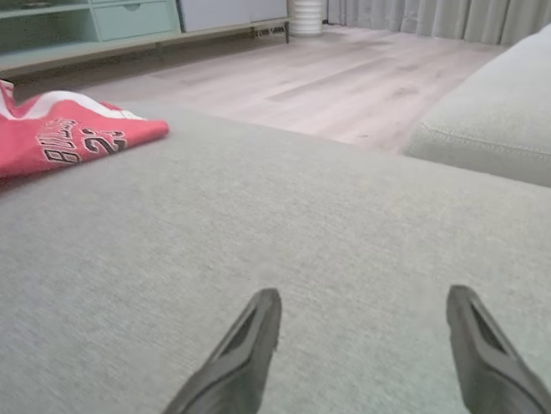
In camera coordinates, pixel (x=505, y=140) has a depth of 0.5 m.
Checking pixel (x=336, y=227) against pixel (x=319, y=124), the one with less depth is pixel (x=336, y=227).
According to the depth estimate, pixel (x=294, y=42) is 3.2 m from the camera.
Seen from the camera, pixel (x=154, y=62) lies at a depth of 2.7 m.
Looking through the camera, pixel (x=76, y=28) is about 2.2 m away.
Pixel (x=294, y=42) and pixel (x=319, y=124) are 1.8 m apart.
